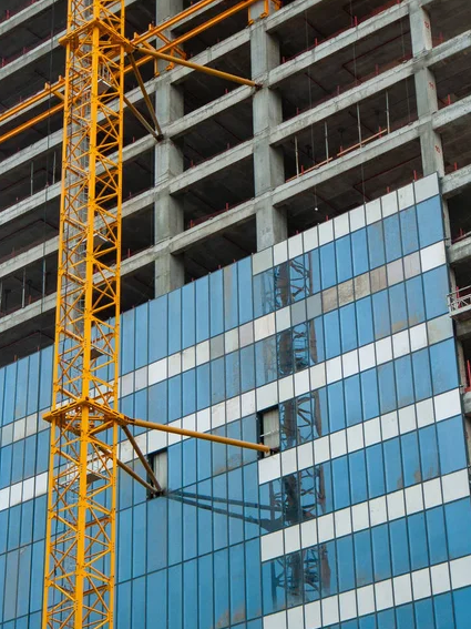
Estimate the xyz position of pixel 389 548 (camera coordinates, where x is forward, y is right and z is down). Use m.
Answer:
(79.25, 7.66, 11.62)

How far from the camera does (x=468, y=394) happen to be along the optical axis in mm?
79883

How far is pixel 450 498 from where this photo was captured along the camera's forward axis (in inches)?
3071

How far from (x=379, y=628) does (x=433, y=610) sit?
127 inches

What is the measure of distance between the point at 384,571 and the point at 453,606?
4.67m

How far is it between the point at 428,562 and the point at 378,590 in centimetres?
303

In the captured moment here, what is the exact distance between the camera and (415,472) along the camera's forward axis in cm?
7988

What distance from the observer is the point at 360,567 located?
262ft

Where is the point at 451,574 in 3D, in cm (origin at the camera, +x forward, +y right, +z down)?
(7625, 1034, 1240)

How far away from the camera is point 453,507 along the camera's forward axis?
7775 centimetres

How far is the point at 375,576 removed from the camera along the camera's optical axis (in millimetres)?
79056

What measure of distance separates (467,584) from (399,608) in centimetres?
385

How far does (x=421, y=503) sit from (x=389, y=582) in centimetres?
425

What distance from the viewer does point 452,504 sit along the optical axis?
255 feet

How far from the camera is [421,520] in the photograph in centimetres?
7862

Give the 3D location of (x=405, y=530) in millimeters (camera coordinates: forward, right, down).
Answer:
(79123, 8415, 10725)

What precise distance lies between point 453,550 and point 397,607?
3981 millimetres

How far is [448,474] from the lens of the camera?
78.6m
